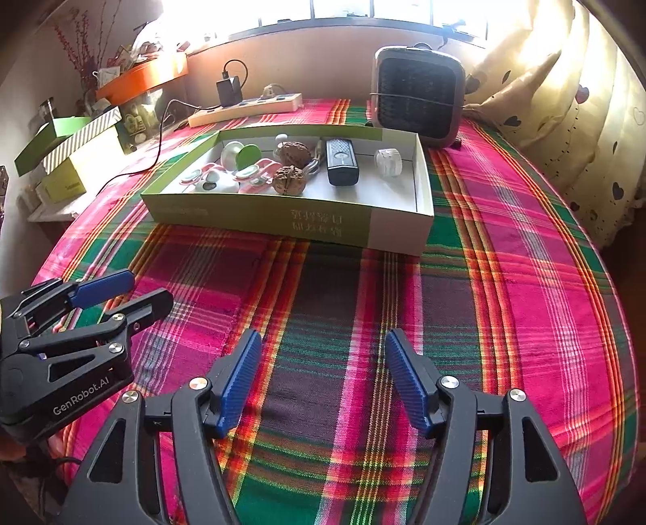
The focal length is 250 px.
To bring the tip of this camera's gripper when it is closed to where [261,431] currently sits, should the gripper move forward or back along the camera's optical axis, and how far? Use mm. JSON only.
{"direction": "back", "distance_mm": 31}

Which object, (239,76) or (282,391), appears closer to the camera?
(282,391)

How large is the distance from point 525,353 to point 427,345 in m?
0.070

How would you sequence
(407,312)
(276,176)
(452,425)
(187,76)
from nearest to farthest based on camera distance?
(452,425) → (407,312) → (276,176) → (187,76)

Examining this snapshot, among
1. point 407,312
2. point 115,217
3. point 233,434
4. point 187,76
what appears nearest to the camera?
point 233,434

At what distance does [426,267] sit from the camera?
6.04 inches

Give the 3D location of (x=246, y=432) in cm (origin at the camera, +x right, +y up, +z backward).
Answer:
(-3.6, -7.7, -9.7)

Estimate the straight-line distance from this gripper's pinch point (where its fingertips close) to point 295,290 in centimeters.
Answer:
3.5

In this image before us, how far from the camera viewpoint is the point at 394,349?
99 millimetres

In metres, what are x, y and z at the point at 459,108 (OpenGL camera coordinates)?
(0.164, 0.194, -0.214)

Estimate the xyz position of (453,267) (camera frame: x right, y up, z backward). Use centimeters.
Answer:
(8.9, 0.2, -15.2)

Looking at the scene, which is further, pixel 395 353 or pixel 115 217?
pixel 115 217

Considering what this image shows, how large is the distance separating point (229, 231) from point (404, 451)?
0.187 meters

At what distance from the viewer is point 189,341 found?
12.9cm

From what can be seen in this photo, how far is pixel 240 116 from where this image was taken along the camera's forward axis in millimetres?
418

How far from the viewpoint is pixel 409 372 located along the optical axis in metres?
0.079

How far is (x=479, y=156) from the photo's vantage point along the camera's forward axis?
0.271 m

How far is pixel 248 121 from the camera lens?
1.280 feet

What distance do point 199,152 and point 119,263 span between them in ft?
0.496

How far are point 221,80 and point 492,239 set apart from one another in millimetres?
550

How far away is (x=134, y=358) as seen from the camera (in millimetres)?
120

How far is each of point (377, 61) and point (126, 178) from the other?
42.1cm

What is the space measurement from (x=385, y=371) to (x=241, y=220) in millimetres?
138

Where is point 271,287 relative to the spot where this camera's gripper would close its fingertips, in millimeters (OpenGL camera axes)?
(-32, 26, -22)

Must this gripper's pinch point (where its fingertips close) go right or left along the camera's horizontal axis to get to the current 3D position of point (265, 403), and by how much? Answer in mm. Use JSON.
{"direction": "left", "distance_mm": 28}

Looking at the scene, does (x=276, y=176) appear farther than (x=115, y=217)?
No

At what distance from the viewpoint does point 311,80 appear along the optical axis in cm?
47.9
